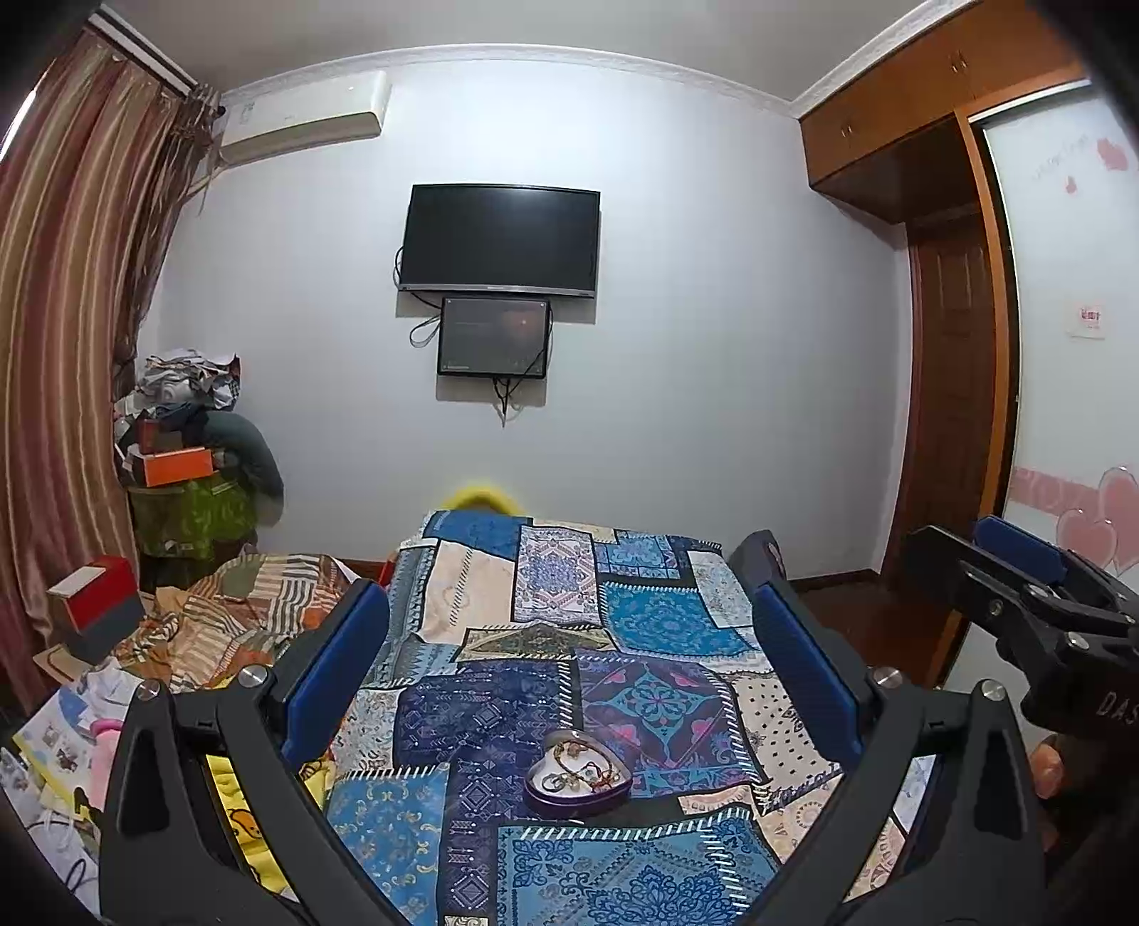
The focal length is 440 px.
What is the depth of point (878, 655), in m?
1.347
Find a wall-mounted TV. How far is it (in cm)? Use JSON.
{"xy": [502, 239], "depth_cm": 143.7}
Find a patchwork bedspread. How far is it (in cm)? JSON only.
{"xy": [641, 613], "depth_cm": 81.0}
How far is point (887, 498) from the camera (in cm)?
192.5
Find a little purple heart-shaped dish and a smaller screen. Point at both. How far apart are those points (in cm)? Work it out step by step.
Little purple heart-shaped dish: at (579, 791), depth ≈ 31.0 cm
Smaller screen: at (495, 339), depth ≈ 149.5 cm
Difference across the image ≈ 77.3 cm
Depth difference = 149.5 - 31.0 = 118.5 cm
Total distance = sqrt(difference across the image^2 + depth difference^2) = sqrt(77.3^2 + 118.5^2) = 141.5 cm
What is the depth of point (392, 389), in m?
1.548
